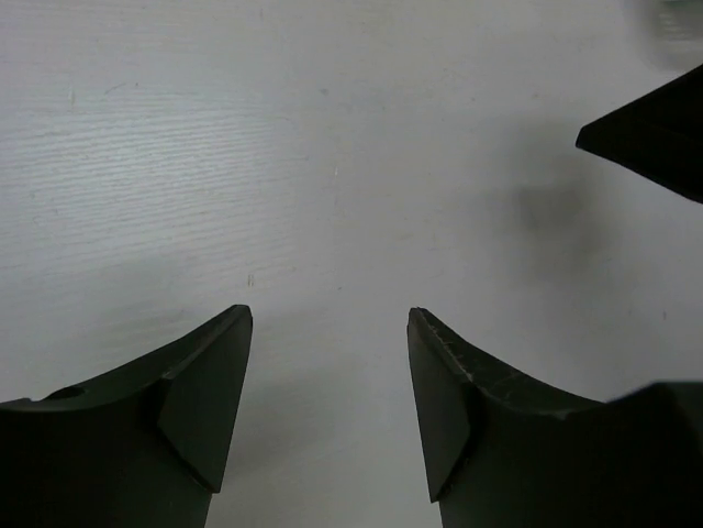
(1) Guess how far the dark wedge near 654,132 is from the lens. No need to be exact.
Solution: 0.23 meters
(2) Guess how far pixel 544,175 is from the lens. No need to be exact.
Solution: 0.33 meters
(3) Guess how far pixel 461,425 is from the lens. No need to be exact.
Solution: 0.08 meters
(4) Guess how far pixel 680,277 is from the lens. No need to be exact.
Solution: 0.40 meters
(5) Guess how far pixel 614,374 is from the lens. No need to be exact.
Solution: 0.36 meters
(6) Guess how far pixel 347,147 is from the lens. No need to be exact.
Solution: 0.26 meters
